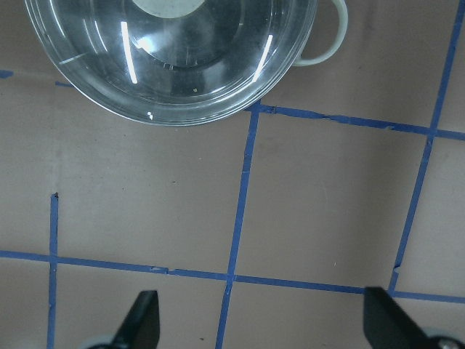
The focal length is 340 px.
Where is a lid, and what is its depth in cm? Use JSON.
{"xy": [171, 51], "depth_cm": 38.3}
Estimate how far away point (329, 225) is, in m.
0.466
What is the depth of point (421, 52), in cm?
42.1
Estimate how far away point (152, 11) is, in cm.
36.9
